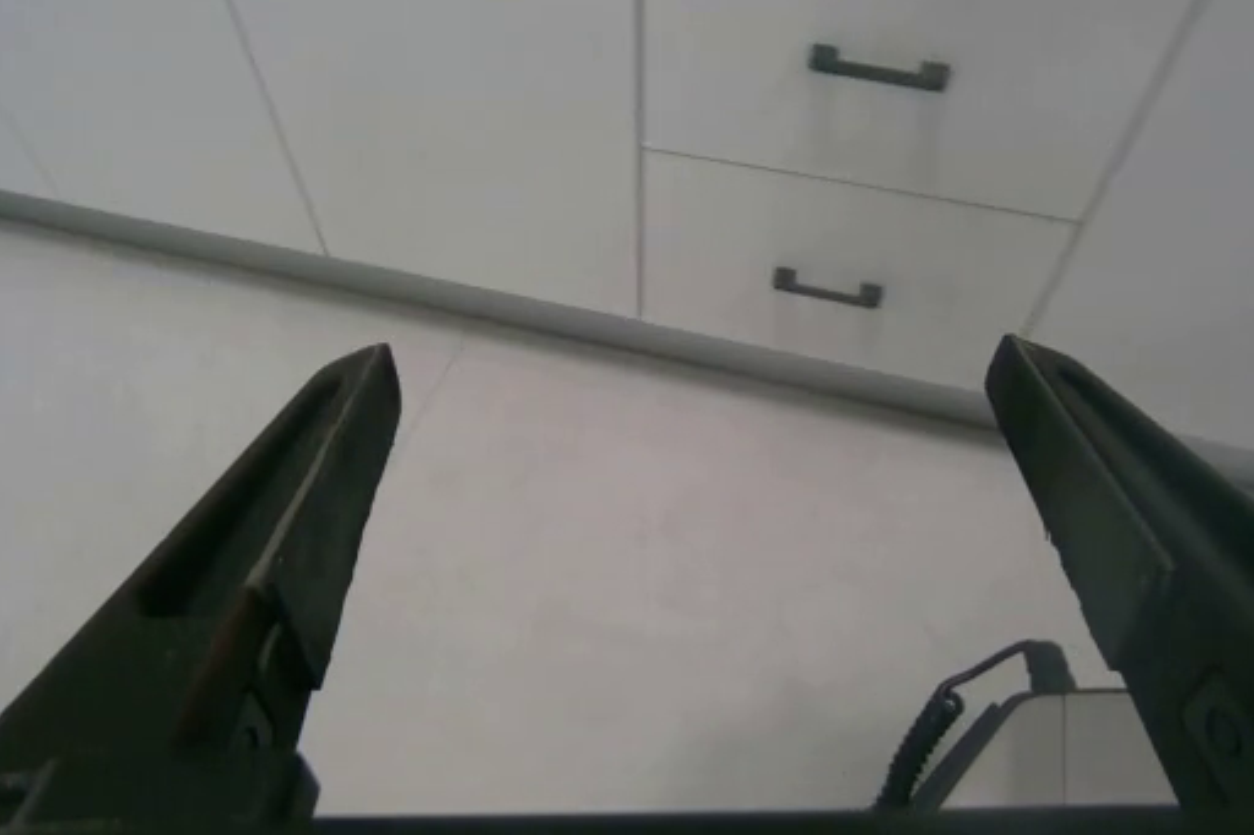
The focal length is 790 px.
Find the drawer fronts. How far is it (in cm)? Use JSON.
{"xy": [863, 175], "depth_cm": 61.5}
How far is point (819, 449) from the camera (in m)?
0.826
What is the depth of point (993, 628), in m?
0.711
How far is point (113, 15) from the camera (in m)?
0.715
